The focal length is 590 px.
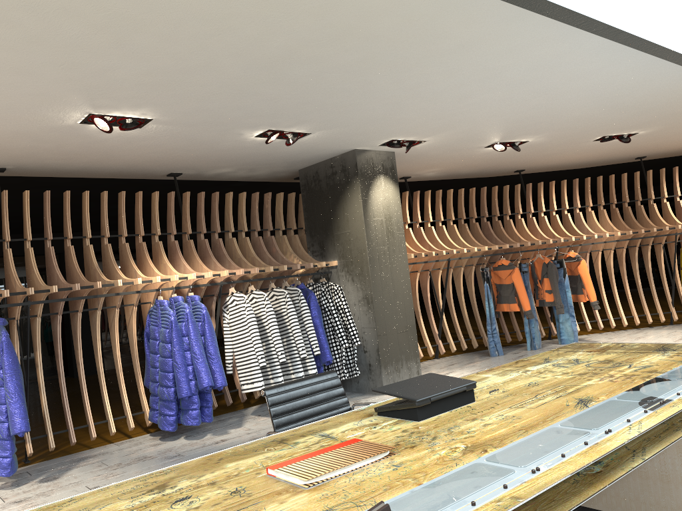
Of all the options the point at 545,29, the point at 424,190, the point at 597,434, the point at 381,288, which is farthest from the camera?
the point at 424,190

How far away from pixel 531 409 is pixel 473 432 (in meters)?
0.35

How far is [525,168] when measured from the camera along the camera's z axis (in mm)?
9562

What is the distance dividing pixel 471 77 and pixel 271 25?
6.34 feet

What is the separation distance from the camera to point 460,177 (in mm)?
9769

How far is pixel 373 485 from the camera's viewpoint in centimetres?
163

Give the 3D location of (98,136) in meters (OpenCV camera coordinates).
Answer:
(-2.07, -0.93, 5.06)

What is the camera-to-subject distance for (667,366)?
2.75 meters

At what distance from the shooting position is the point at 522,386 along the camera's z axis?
8.79 ft

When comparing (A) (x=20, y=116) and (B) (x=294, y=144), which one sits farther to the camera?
(B) (x=294, y=144)

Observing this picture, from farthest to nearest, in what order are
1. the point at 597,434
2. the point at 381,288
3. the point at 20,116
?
the point at 381,288 → the point at 20,116 → the point at 597,434

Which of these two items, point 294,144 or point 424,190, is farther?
point 424,190

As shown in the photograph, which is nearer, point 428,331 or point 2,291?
point 2,291

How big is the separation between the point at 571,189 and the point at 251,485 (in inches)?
576

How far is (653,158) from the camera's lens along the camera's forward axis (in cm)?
1010

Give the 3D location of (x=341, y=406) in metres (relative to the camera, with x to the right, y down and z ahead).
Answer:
(0.00, 0.82, 3.00)

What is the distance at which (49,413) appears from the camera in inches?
312

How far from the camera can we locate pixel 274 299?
6498mm

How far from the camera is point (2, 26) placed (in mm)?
2953

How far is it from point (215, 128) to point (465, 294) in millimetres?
18231

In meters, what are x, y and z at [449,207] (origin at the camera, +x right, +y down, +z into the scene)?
(1.68, -0.58, 9.13)

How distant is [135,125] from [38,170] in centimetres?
192

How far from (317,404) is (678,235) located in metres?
8.42
